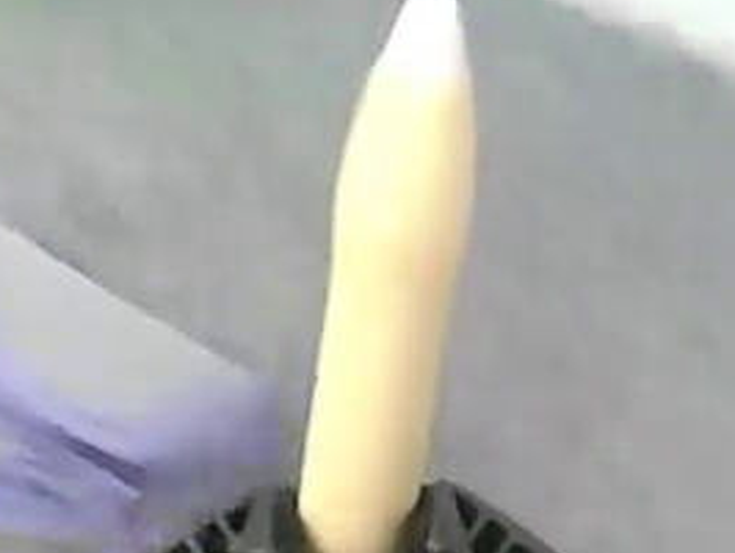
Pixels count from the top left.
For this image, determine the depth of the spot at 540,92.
19.9 in.
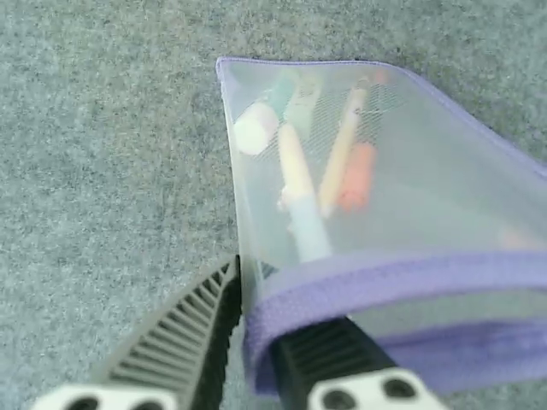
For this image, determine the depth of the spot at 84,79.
10.2 in.
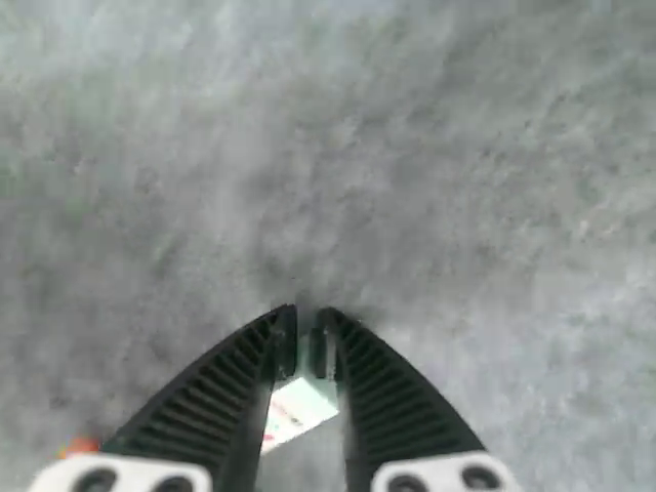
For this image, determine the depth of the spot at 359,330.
4.5 in.
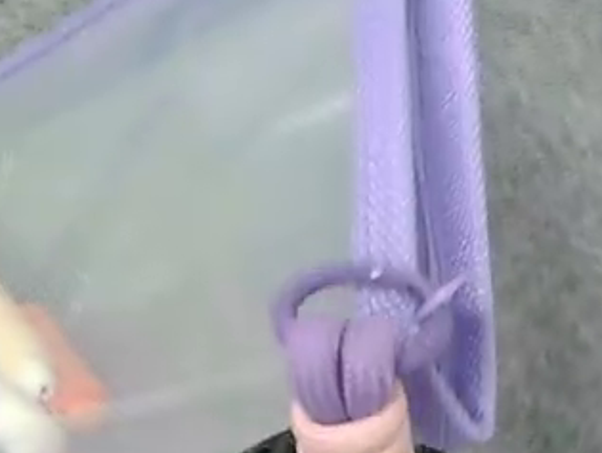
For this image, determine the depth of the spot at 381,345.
4.3 in.
